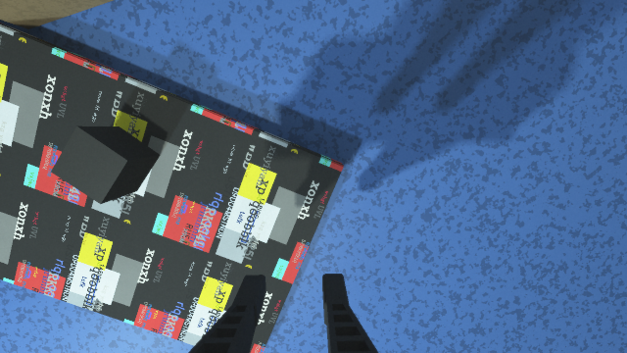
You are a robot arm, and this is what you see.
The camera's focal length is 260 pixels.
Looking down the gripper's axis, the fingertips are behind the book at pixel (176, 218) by 0.06 m.
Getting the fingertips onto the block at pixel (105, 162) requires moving 0.10 m left, 0.05 m up and 0.03 m forward.
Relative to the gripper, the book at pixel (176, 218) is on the left.
